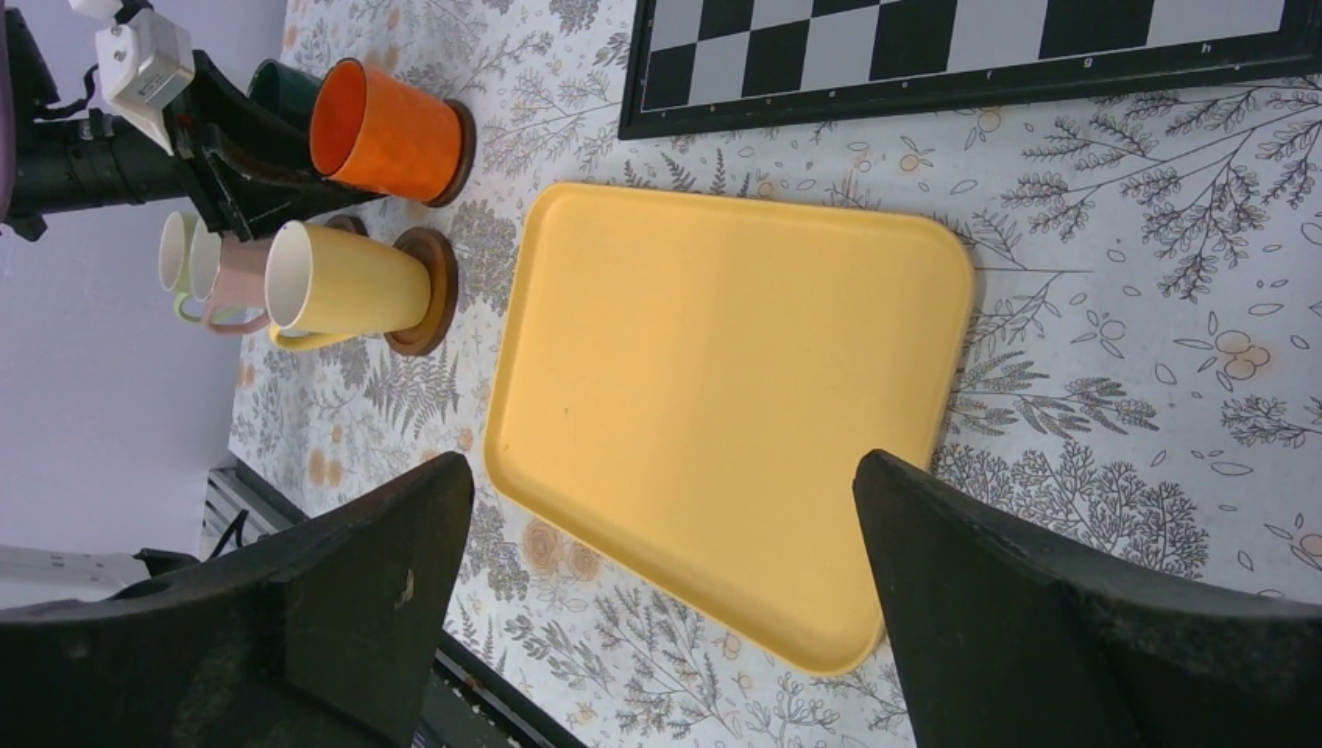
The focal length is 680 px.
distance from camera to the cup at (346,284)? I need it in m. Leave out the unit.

0.493

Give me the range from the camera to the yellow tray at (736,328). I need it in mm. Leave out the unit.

371

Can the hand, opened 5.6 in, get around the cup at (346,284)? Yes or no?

yes

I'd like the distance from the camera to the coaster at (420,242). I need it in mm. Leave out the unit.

567

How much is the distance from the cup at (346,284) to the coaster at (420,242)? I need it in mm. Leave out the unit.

92

